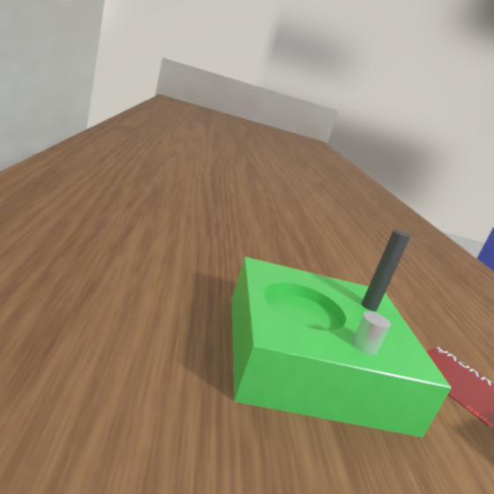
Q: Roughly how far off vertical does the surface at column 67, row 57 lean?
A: 0°
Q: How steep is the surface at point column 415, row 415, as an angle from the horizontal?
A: 90°
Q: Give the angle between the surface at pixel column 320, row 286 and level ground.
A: 0°
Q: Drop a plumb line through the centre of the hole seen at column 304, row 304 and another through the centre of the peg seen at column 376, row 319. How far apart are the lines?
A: 1.7 inches
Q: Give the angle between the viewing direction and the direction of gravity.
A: 69°
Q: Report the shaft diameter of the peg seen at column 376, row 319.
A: 0.6 inches
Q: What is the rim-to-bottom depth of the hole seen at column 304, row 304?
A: 0.3 inches
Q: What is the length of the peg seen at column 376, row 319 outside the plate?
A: 0.7 inches
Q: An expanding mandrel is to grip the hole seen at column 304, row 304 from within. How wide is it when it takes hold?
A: 2.1 inches
